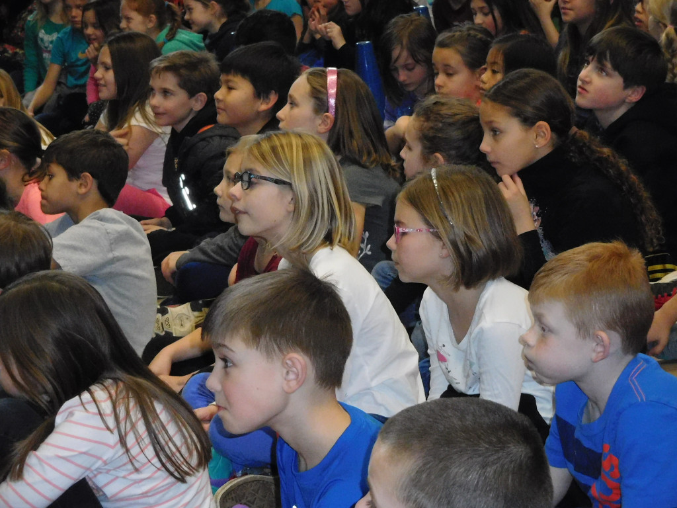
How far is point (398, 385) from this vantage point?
2023mm

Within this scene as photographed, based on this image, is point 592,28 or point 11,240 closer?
point 11,240

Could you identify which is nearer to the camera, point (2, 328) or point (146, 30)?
point (2, 328)

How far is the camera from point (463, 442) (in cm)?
108

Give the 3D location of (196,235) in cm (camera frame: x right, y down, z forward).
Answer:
(-63, -8, 345)

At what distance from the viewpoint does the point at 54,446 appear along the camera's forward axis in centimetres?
147

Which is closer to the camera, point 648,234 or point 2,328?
point 2,328

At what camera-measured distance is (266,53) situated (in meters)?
3.57

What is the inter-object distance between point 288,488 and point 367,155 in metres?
1.63

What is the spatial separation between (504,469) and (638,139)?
1.98 metres

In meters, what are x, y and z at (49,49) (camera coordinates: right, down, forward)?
(-2.20, -1.55, 5.94)

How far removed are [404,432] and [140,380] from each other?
734 mm

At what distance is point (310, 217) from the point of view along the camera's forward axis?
7.44 ft

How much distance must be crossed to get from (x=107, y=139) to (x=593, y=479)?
2.13 metres

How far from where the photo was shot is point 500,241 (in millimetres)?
1966

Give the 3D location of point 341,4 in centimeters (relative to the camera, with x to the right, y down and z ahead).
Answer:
(2, -157, 494)

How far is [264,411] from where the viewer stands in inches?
58.7

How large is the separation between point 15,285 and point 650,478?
1.35 meters

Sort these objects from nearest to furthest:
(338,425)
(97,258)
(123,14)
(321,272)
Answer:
(338,425) < (321,272) < (97,258) < (123,14)

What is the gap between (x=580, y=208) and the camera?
2277 millimetres

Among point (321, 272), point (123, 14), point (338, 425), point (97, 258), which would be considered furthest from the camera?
point (123, 14)

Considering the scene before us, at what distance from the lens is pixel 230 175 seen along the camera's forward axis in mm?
2561

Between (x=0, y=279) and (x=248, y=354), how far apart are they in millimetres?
1033
